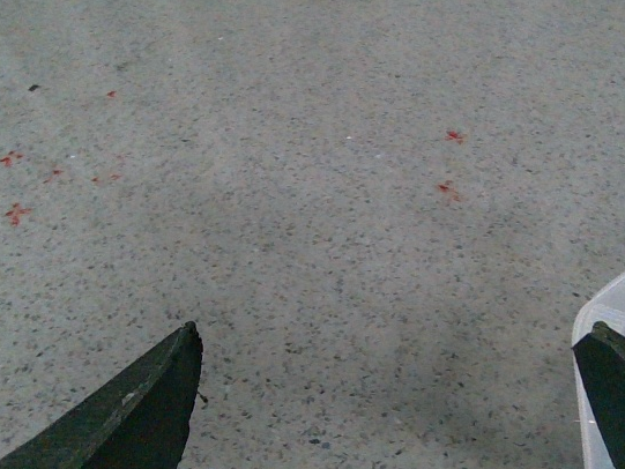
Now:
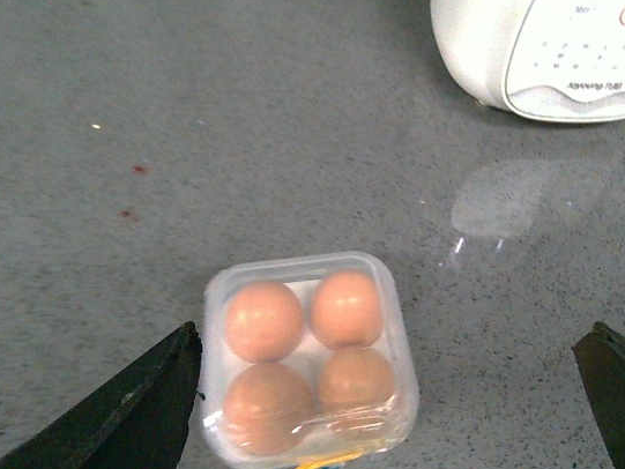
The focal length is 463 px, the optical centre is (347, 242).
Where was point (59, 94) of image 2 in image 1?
[353, 37]
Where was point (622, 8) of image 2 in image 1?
out of view
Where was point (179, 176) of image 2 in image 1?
[505, 150]
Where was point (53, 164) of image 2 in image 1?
[354, 114]
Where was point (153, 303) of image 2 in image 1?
[493, 310]
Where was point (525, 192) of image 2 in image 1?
out of view
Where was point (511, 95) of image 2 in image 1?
out of view
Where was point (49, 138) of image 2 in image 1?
[346, 84]
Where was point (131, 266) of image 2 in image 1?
[459, 254]
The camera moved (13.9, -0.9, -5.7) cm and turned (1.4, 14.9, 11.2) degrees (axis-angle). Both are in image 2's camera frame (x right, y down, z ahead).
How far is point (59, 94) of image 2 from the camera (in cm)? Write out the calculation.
In image 1: (353, 37)
Lens distortion: small
Corrected for the turn = (353, 37) rotated by (-1.4, -14.9, -11.2) degrees = (191, 57)
Parallax in x = 191 - 59 = 132 px
Pixels from centre = 191 - 347 = -156 px
Depth = (focal length · move right - pixels from centre · move ahead) / parallax = (463 · 13.9 - (-156) · (-5.7)) / 132 = (6435.7 - 889.2) / 132 = 5546.5 / 132 = 42.0 cm
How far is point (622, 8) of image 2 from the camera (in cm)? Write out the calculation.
In image 1: out of view, so can't triangulate
Depth by eye ≈ 31.8 cm
